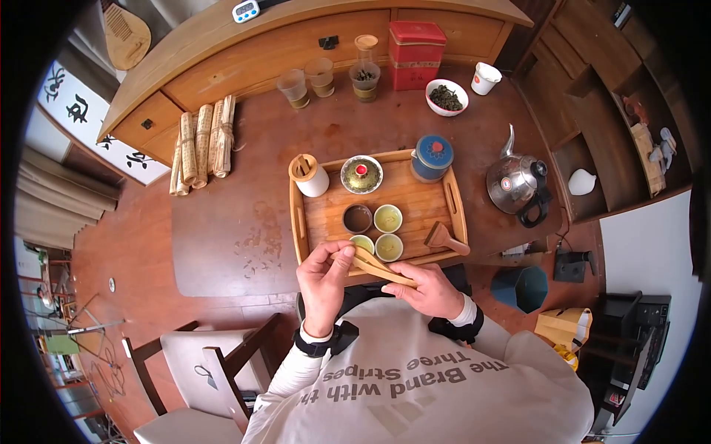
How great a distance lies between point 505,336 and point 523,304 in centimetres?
71.9

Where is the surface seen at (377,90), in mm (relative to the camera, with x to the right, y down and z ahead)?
(49, -375, 561)

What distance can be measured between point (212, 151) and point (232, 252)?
0.994 ft

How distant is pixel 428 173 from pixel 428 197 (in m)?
0.084

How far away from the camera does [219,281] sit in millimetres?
512

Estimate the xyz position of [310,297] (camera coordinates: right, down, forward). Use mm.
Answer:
(-69, 102, 299)

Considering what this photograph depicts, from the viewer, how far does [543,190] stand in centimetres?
35.2

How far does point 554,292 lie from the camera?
95.6cm

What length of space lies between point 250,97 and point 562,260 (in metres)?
1.919

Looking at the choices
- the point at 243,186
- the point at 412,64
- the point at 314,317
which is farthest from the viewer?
the point at 243,186

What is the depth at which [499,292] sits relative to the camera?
3.554 ft

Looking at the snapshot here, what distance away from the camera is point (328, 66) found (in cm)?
46.3

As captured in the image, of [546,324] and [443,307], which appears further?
[546,324]

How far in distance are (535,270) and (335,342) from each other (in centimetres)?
101.1

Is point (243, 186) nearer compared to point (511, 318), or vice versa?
point (243, 186)

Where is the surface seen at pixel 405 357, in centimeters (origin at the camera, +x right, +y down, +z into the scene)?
(6.2, 18.5, 27.3)

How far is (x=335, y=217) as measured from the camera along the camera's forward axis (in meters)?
0.498

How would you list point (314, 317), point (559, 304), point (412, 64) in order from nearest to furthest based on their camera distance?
point (314, 317)
point (412, 64)
point (559, 304)

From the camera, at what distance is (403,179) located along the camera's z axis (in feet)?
1.657

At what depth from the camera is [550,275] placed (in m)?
1.041

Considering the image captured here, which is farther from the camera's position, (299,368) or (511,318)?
(511,318)

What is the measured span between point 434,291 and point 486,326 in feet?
0.451

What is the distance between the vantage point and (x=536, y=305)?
0.790 m
